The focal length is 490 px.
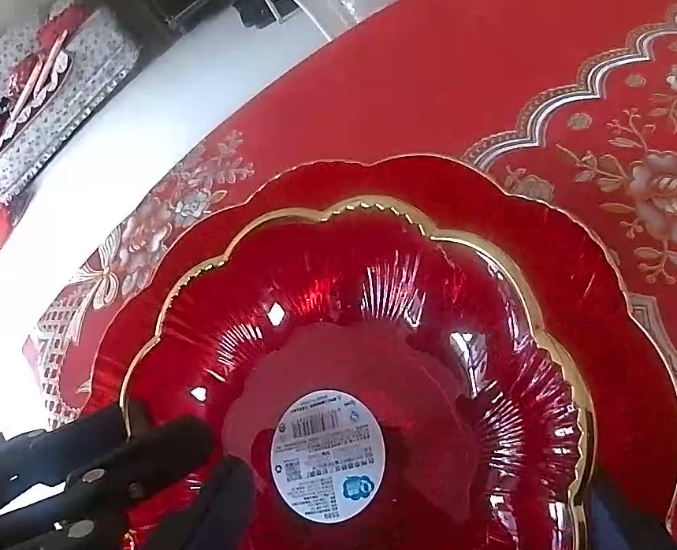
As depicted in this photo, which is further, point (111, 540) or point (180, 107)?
point (180, 107)

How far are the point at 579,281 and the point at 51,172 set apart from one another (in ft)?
10.43

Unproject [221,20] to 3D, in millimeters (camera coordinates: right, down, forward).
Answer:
(-740, -1527, 2585)

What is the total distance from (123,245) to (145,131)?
2.17 metres

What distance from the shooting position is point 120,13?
8.085 ft

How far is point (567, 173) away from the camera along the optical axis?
0.18 meters

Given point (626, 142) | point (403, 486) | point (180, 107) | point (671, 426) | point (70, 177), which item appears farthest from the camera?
point (70, 177)

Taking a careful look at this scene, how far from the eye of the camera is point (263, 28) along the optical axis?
87.93 inches

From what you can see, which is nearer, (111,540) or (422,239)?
(111,540)

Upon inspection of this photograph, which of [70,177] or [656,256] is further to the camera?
[70,177]

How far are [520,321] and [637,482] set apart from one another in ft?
0.16

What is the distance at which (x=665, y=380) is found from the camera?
3.56 inches

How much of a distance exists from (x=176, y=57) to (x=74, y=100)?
697 millimetres

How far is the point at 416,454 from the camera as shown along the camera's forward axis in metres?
0.14

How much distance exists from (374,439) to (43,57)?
334.7 cm

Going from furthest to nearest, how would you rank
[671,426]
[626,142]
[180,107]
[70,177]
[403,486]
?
[70,177] > [180,107] > [626,142] > [403,486] > [671,426]

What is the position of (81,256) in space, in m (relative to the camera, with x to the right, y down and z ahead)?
(-1.099, -0.108, 1.876)

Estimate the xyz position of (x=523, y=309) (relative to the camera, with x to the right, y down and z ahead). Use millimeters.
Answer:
(47, 8, 117)

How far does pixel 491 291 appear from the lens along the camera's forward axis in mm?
126

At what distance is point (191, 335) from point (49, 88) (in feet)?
10.12

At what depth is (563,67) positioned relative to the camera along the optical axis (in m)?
0.22

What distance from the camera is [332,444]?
150 millimetres

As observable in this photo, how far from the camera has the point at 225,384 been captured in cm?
17.4
